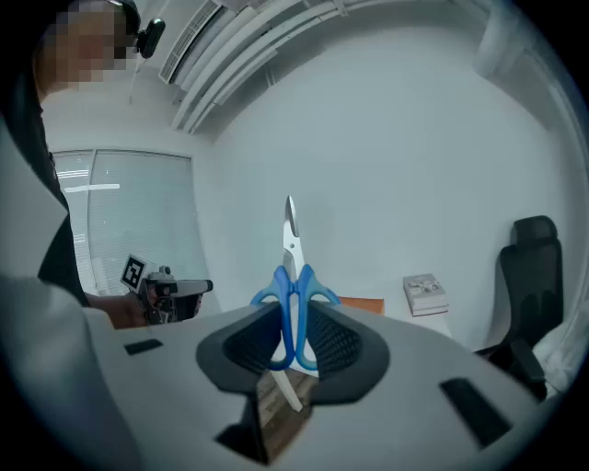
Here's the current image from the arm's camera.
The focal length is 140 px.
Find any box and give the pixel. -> <364, 305>
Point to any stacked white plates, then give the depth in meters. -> I can't see the stacked white plates here.
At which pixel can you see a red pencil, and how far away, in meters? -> I don't see any red pencil in this image.
